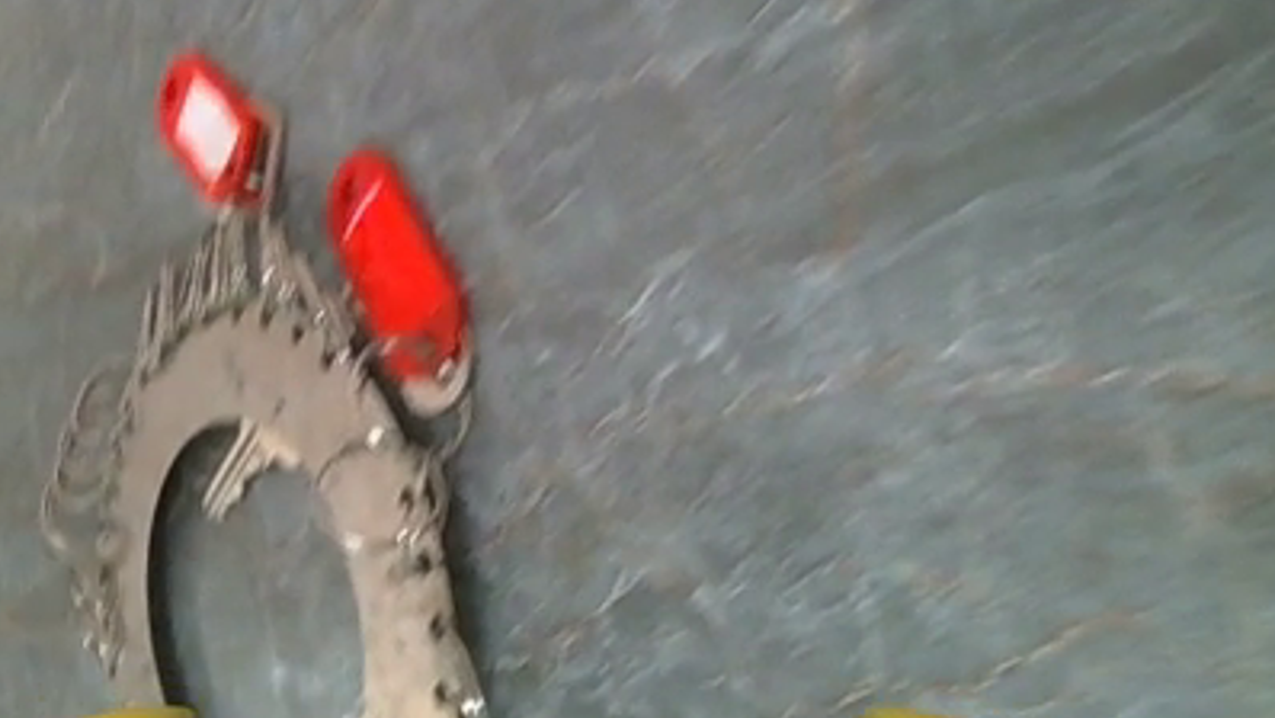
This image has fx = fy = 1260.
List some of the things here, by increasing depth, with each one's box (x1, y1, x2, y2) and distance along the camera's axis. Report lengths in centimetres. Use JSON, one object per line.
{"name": "red key tag", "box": [327, 147, 471, 417], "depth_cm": 22.7}
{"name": "red key tag", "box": [157, 51, 279, 205], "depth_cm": 26.9}
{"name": "silver key", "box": [202, 423, 279, 519], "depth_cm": 27.2}

